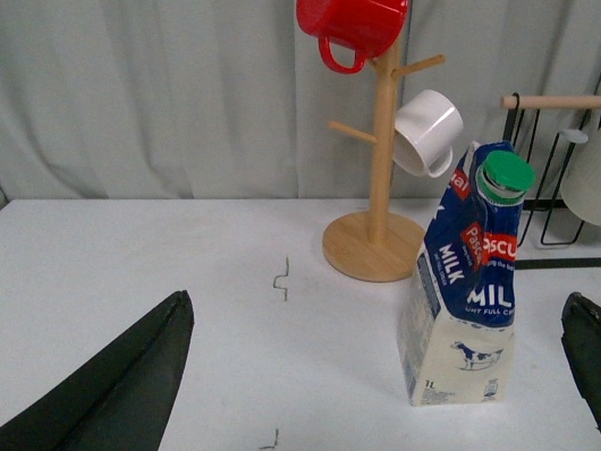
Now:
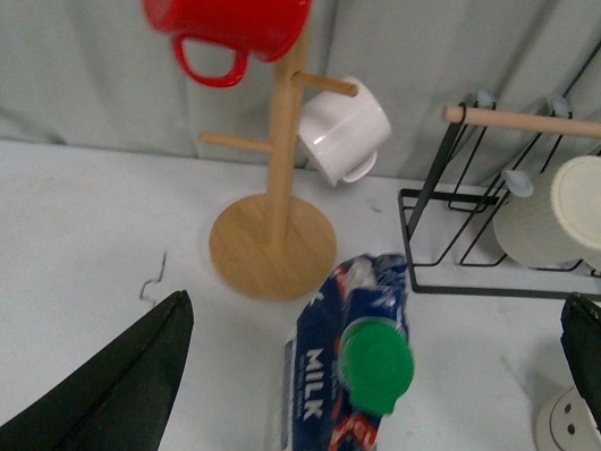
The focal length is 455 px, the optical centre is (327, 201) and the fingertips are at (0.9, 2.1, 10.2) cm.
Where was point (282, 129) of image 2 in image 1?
[385, 121]
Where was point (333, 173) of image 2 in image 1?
[425, 158]
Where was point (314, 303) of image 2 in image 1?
[438, 214]
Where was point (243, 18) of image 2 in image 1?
[367, 20]
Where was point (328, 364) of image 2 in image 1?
[459, 250]
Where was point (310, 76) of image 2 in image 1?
[404, 71]
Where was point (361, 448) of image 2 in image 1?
[505, 264]
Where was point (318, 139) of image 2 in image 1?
[410, 131]
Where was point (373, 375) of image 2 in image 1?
[509, 173]
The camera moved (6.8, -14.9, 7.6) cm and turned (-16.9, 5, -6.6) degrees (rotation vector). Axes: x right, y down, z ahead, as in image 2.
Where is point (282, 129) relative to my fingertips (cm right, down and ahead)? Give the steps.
Match in image 1: (385, 121)
Lens distortion: small
Without the rotation = (385, 121) rotated by (16.9, -5, 6.6) degrees = (366, -22)
Shift in y = -22 - 129 = -151 px
Pixels from centre = -22 - 201 = -223 px
Depth = (focal length · move down - pixels from centre · move ahead) / shift = (455 · (-14.9) - (-223) · 7.6) / (-151) = (-6779.5 - (-1694.8)) / (-151) = -5084.7 / (-151) = 33.7 cm
Right of the camera = (x - centre x) · depth / focal length = (282 - 327) · 33.7 / 455 = -3.3 cm
Down from the camera = (y - centre y) · depth / focal length = (129 - 201) · 33.7 / 455 = -5.3 cm
From the fingertips = (right, down, depth) - fingertips = (-3.3, -5.3, 33.7) - (0.9, 2.1, 10.2) = (-4.2, -7.4, 23.5) cm
Between the fingers? no
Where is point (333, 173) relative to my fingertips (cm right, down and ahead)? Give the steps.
Match in image 1: (425, 158)
Lens distortion: small
Without the rotation = (425, 158) rotated by (16.9, -5, 6.6) degrees = (402, 27)
Shift in y = 27 - 173 = -146 px
Pixels from centre = 27 - 201 = -174 px
Depth = (focal length · move down - pixels from centre · move ahead) / shift = (455 · (-14.9) - (-174) · 7.6) / (-146) = (-6779.5 - (-1322.4)) / (-146) = -5457.1 / (-146) = 37.4 cm
Right of the camera = (x - centre x) · depth / focal length = (333 - 327) · 37.4 / 455 = 0.5 cm
Down from the camera = (y - centre y) · depth / focal length = (173 - 201) · 37.4 / 455 = -2.3 cm
From the fingertips = (right, down, depth) - fingertips = (0.5, -2.3, 37.4) - (0.9, 2.1, 10.2) = (-0.4, -4.4, 27.2) cm
Between the fingers? no
